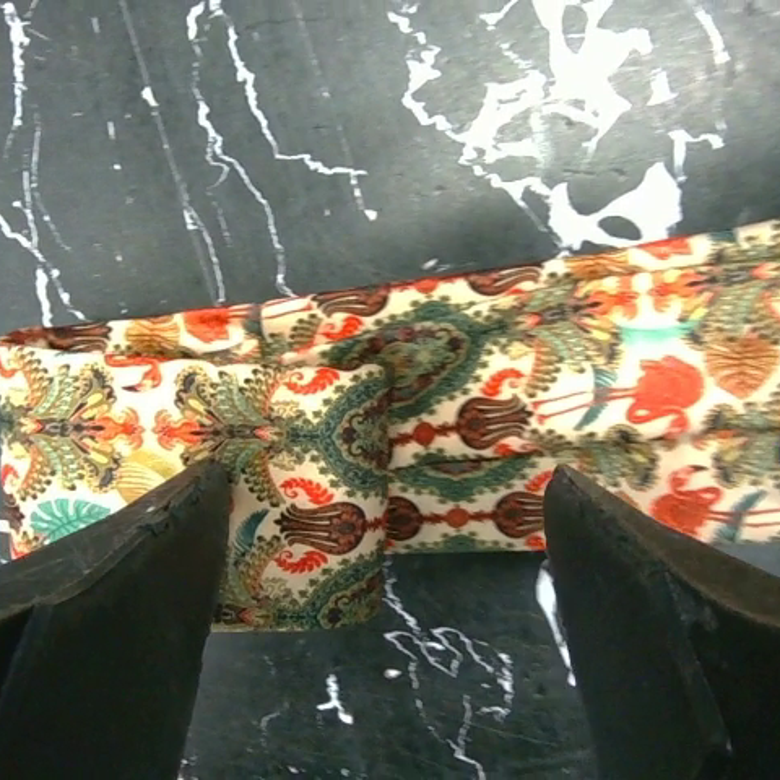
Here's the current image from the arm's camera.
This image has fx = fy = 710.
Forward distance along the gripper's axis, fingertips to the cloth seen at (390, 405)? Roughly 1.9 centimetres.
